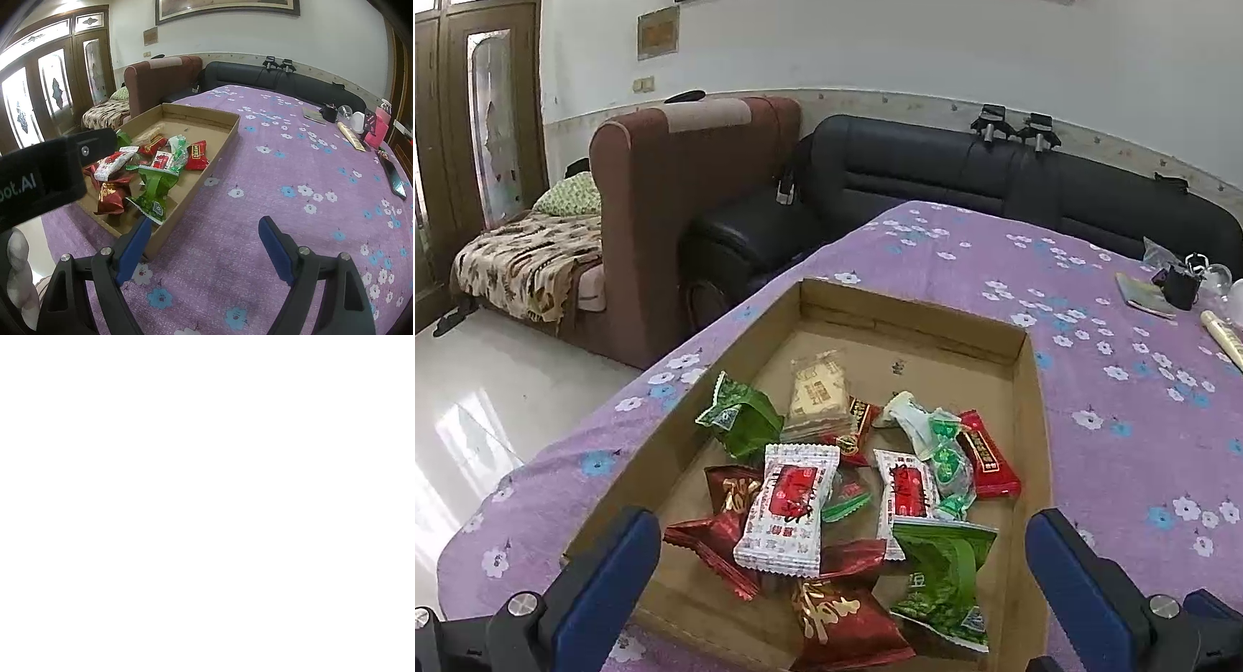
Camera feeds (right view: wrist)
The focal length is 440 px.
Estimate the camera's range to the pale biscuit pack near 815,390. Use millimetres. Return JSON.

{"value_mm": 275}

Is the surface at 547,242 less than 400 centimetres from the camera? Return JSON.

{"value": true}

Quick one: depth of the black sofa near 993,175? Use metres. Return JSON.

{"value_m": 1.394}

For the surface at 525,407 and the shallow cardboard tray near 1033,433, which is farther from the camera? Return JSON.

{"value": "surface at 525,407"}

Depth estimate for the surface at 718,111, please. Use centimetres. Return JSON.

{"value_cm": 134.1}

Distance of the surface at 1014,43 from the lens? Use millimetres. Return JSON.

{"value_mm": 1331}

